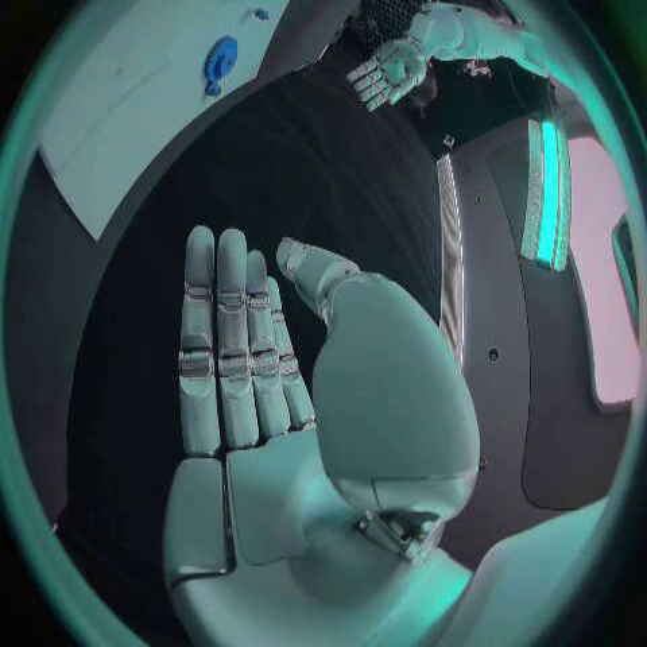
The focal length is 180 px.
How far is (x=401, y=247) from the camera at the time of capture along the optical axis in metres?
1.127

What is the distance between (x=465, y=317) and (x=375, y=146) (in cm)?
138.7

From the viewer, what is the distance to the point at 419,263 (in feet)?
4.171

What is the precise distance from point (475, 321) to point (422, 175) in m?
1.281

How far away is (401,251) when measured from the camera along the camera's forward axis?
1121 mm

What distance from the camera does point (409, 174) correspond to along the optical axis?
4.296 feet

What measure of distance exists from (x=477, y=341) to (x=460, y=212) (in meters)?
1.186

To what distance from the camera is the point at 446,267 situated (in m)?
1.591

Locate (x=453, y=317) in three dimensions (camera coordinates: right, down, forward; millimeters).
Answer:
(1218, -27, 1393)

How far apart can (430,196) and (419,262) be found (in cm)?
86.0

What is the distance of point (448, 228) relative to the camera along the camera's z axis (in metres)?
1.658

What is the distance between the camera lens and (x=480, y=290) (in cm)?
125.2

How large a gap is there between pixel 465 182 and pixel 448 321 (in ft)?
4.620

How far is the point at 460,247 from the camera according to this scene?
59.22 inches

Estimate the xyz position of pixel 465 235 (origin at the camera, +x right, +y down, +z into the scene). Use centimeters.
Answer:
(151.9, -71.7, 145.4)

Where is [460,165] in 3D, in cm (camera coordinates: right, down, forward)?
(176.0, -156.8, 154.8)

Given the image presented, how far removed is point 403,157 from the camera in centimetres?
129.5
